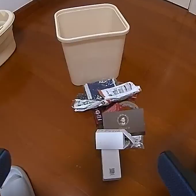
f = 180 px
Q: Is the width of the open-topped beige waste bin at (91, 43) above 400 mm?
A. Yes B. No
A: B.
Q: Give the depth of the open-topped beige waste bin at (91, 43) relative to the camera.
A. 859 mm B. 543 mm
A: B.
